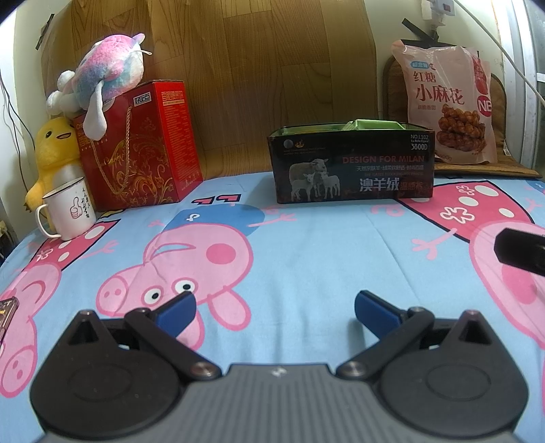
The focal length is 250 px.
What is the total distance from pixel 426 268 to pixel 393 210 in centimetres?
10.0

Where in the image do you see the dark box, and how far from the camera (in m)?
(351, 163), 0.269 m

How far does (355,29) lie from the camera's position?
0.326 metres

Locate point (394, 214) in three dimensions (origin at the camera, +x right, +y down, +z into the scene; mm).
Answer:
(121, -18, 247)

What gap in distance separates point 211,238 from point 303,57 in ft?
1.146

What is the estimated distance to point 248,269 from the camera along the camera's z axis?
0.665 feet

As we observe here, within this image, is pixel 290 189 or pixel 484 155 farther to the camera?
pixel 484 155

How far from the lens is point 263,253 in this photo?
0.218 m

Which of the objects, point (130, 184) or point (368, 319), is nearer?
point (368, 319)

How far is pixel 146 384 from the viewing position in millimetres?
47

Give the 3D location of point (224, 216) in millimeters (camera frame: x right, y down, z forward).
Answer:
(-65, -18, 293)

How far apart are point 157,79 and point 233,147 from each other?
21.3 cm

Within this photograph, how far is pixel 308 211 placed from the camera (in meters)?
0.276

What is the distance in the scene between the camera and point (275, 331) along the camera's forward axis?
14.6 cm

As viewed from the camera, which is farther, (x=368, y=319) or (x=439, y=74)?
(x=439, y=74)

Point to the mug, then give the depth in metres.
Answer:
(69,212), 0.297 metres

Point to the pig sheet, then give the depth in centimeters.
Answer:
[306, 245], 21.9 centimeters

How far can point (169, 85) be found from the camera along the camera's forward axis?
0.317m

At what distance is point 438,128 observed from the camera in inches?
13.80

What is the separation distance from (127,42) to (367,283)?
0.494 m

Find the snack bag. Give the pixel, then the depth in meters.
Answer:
(446, 109), 0.329 meters
